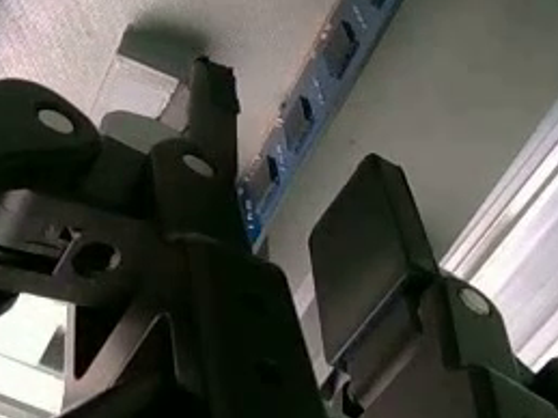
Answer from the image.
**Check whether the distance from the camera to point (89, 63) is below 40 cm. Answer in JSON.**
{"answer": true}

